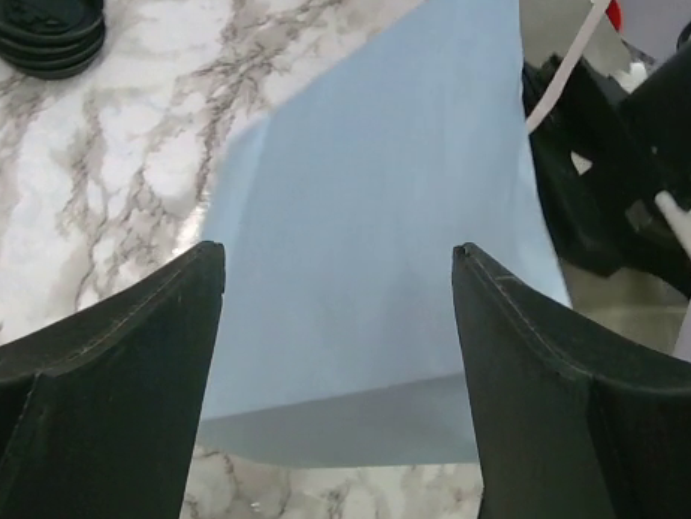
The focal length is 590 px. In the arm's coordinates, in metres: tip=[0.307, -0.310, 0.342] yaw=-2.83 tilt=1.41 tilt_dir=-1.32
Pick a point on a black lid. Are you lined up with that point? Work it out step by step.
Black lid: at (36, 0)
Spot straight below the gripper: (206, 427)
Gap right in the image ≈ -0.178 m
Gap up in the image ≈ 0.302 m
Image right, in the arm's axes = (cos(yaw), sin(yaw)) = (cos(-2.83), sin(-2.83)) = (-0.952, -0.307)
Image up, in the arm's axes = (-sin(yaw), cos(yaw)) = (0.307, -0.952)
Move = gap right × image right + gap up × image up = -0.178 × (-0.952, -0.307) + 0.302 × (0.307, -0.952) = (0.262, -0.233) m
New position = tip + move = (0.307, -0.310) + (0.262, -0.233) = (0.569, -0.543) m
Length of the move = √(0.262² + (-0.233)²) = 0.351 m
Lined up (within 0.02 m)? 0.351 ≥ 0.02, so no
